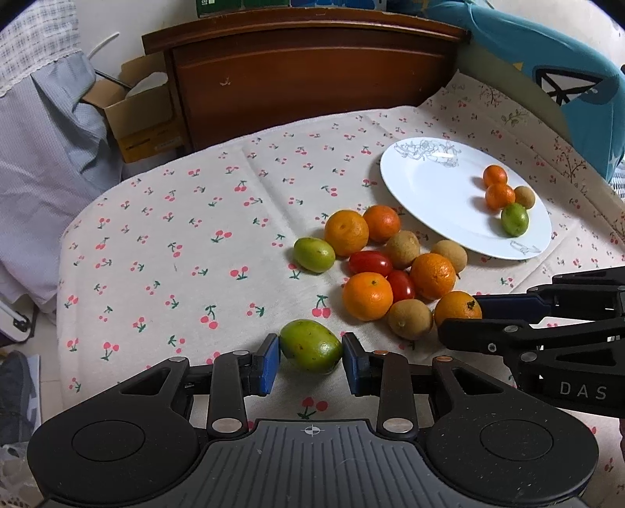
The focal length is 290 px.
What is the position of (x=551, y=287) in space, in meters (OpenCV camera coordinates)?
(0.145, 0.011, 0.134)

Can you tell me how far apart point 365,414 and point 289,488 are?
12.6 cm

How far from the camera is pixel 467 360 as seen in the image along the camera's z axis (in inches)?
6.75

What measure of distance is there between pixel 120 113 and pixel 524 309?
60.5 cm

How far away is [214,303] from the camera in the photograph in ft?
0.659

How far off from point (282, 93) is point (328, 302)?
323 millimetres

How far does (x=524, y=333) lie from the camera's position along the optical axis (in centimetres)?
10.6

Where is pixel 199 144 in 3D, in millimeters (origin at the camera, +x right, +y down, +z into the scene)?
(-168, -185, 378)

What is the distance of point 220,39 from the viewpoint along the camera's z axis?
10.51 inches

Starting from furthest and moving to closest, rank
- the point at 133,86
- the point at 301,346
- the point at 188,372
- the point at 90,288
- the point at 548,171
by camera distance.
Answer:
the point at 133,86 → the point at 548,171 → the point at 90,288 → the point at 301,346 → the point at 188,372

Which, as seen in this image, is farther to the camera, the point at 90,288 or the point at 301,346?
the point at 90,288

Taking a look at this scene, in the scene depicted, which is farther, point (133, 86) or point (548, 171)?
point (133, 86)

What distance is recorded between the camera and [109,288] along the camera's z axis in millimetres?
203

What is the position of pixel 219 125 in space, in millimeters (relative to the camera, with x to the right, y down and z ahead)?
(-134, -208, 366)

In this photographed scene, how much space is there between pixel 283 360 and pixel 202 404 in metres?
0.058

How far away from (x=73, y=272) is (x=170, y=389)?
0.235m

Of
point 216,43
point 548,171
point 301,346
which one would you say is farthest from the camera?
point 548,171

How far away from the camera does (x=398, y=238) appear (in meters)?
0.210

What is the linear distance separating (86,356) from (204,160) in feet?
0.806

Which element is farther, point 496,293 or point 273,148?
point 273,148

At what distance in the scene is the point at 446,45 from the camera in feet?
1.132

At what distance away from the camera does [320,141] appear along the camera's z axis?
33.3cm

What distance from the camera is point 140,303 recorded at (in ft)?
0.647
